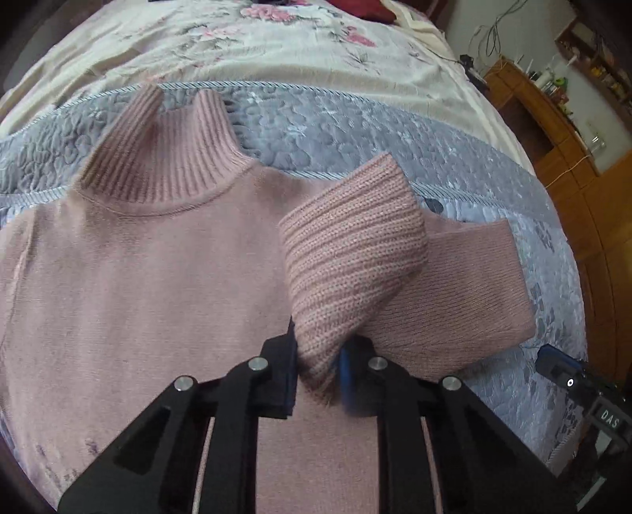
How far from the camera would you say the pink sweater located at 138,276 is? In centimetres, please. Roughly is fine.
Maybe 14 centimetres.
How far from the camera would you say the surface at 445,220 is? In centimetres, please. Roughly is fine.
Maybe 23 centimetres.
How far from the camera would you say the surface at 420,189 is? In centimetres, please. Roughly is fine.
Maybe 24 centimetres.
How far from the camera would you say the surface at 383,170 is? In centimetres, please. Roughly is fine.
Maybe 9 centimetres.
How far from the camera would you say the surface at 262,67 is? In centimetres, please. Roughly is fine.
Maybe 25 centimetres.
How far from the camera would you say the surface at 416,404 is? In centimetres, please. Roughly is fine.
Maybe 6 centimetres.
